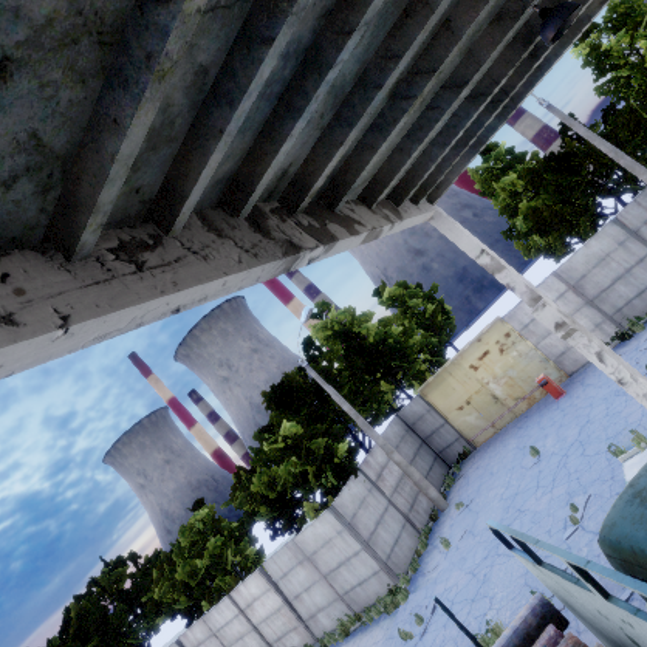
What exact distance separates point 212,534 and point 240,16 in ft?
101

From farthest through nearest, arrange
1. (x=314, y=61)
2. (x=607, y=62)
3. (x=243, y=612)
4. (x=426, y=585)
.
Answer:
1. (x=243, y=612)
2. (x=607, y=62)
3. (x=426, y=585)
4. (x=314, y=61)

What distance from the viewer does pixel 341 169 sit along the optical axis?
21.2ft

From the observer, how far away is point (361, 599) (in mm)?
20596

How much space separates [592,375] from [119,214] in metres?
21.7

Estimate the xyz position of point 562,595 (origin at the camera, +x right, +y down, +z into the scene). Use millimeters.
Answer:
(2177, 2487, 5067)

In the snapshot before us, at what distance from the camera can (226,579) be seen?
1035 inches

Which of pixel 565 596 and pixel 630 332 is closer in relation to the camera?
pixel 565 596

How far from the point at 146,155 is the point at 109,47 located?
1.00 meters

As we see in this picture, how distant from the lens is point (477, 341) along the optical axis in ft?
80.7

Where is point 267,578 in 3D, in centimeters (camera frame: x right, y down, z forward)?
(-263, 1110, 2262)

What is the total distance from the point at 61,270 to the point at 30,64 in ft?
4.10

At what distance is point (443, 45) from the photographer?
557 cm

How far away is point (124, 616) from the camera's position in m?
33.7

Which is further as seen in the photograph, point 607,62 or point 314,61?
point 607,62

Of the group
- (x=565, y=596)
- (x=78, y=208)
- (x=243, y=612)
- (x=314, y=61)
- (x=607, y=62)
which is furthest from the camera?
(x=243, y=612)

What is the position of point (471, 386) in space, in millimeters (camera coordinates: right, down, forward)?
(7047, 2916, 25350)

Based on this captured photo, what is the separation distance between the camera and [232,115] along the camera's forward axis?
3.34 metres

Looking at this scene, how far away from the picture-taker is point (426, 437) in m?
27.1

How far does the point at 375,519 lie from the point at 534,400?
9.35 metres

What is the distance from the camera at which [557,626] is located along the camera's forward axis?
5.06m

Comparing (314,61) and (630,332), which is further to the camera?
(630,332)

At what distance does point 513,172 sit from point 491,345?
1136 cm
